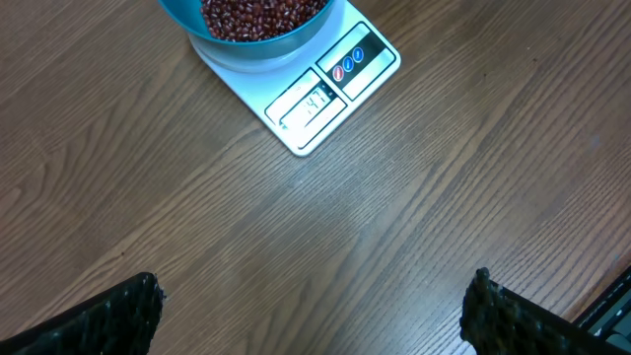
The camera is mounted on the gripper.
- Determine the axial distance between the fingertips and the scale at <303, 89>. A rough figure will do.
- I'd say 0.26 meters.
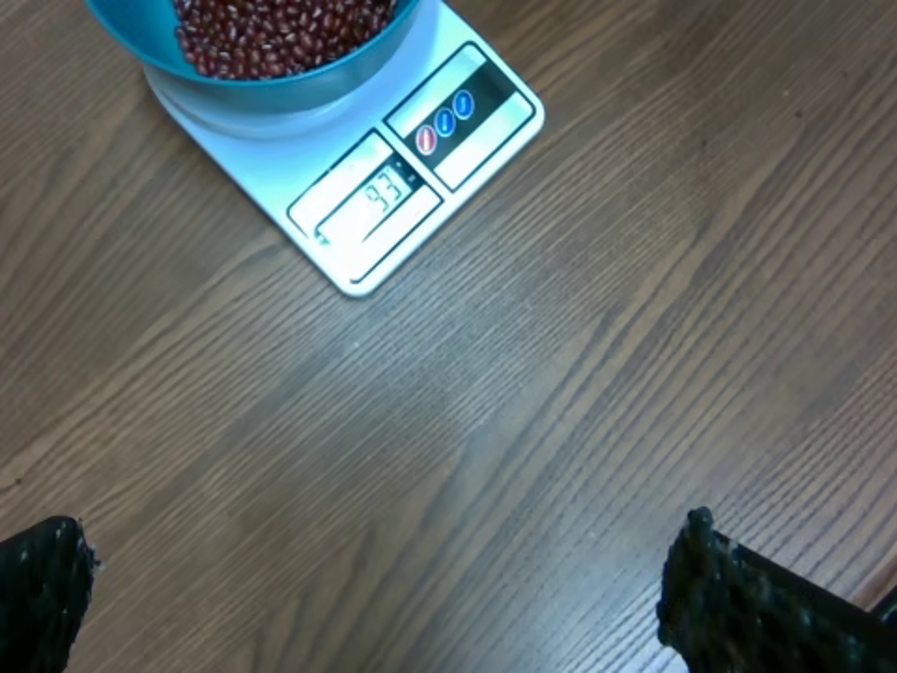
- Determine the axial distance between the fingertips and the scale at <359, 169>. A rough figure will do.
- I'd say 0.26 meters.
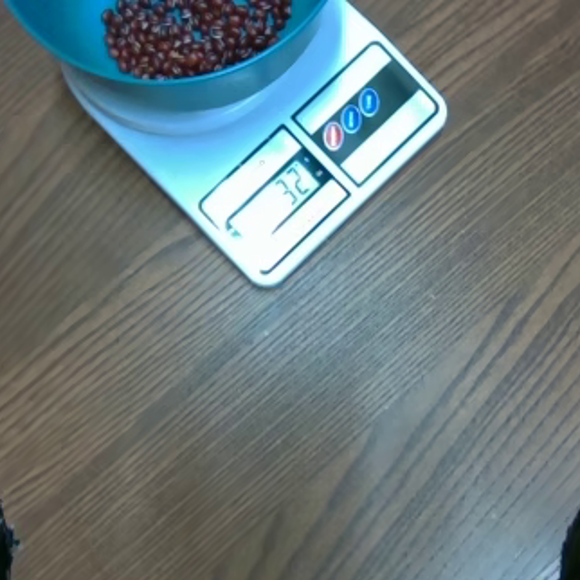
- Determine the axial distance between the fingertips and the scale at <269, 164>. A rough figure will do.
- I'd say 0.26 meters.
